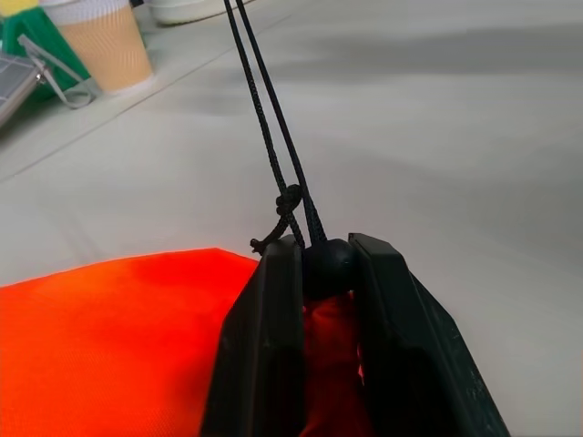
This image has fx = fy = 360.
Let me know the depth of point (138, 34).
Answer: approx. 0.334m
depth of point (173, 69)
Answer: approx. 0.358m
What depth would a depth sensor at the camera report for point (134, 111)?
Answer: approx. 0.303m
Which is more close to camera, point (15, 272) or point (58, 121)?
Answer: point (15, 272)
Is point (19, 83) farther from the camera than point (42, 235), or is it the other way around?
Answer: point (19, 83)
